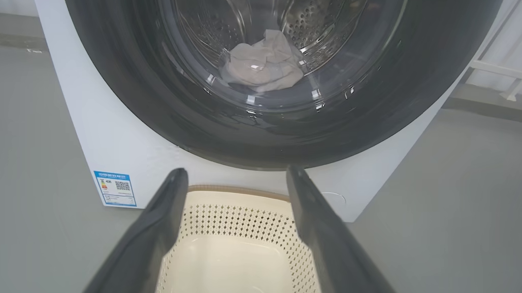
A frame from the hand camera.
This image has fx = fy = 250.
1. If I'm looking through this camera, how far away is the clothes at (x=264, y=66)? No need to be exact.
15 inches
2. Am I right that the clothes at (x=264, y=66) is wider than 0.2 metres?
No
